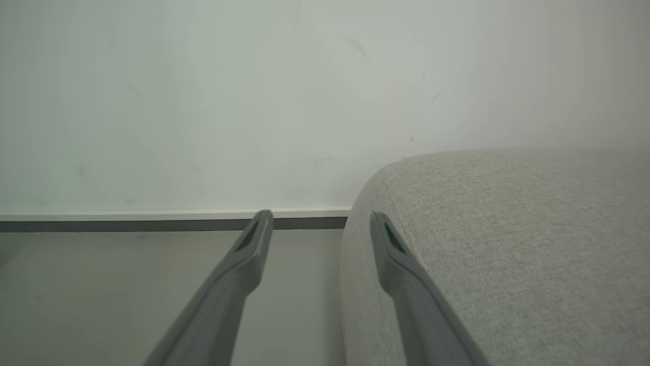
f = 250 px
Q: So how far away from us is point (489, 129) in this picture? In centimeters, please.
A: 51.2 centimeters
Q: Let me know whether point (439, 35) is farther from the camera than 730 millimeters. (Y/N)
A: N
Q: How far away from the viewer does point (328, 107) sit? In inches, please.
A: 18.4 inches
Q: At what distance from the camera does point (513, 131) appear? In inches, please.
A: 20.4 inches
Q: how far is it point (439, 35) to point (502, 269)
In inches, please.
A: 16.0 inches
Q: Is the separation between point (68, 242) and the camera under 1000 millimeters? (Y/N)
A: Y
